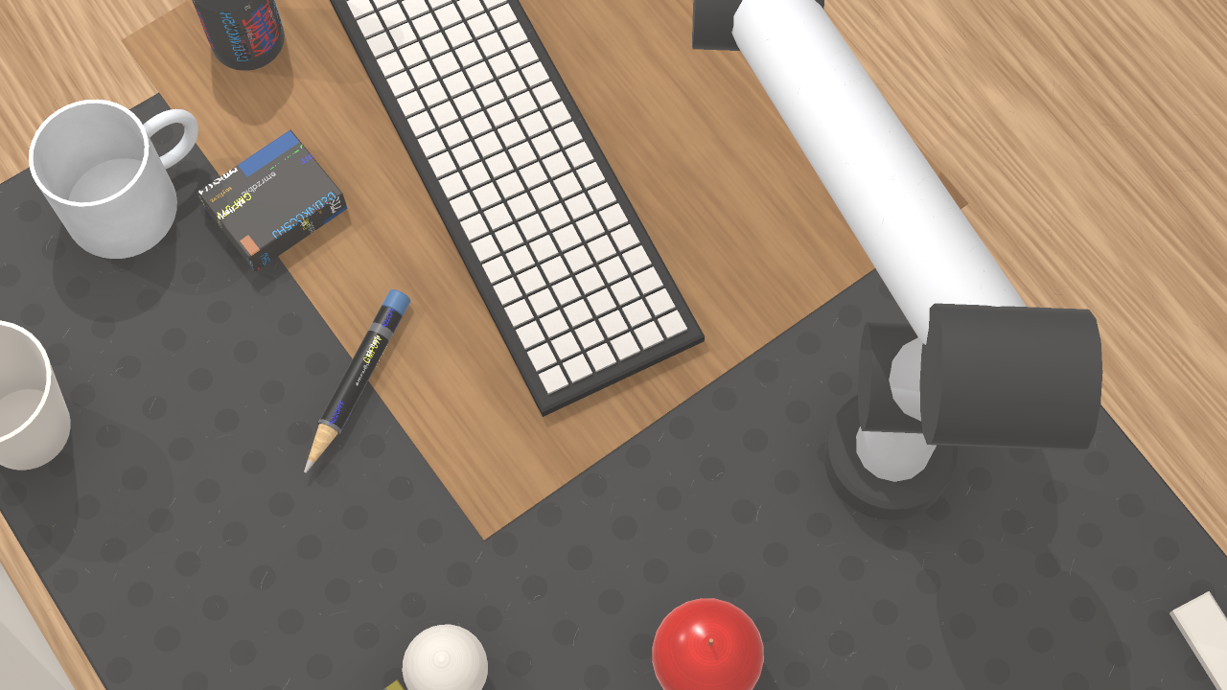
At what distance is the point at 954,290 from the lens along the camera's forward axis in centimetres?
89.8

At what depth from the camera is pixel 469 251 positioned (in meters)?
1.35

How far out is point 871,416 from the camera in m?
1.13

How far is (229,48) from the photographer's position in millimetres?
1392

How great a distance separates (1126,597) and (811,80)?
0.48 metres

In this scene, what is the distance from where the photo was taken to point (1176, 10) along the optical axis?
85.39 inches

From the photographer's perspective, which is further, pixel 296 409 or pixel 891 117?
pixel 296 409

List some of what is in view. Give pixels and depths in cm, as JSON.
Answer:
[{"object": "box", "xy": [272, 200], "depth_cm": 135.3}, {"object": "keyboard", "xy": [522, 192], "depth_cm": 137.0}]

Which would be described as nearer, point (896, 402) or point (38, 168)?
point (896, 402)

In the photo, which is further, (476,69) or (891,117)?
(476,69)

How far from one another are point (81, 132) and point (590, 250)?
0.38 meters

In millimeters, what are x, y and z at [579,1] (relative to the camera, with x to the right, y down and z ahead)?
(-27, -269, 1445)

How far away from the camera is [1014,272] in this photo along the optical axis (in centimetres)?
204.9

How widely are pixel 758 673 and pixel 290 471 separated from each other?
36.0cm

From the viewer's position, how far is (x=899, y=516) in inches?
50.52

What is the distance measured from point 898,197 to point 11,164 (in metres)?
1.43

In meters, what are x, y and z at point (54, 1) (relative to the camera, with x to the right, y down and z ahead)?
(-0.658, -0.404, 2.173)

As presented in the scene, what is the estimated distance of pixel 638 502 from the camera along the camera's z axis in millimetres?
1300
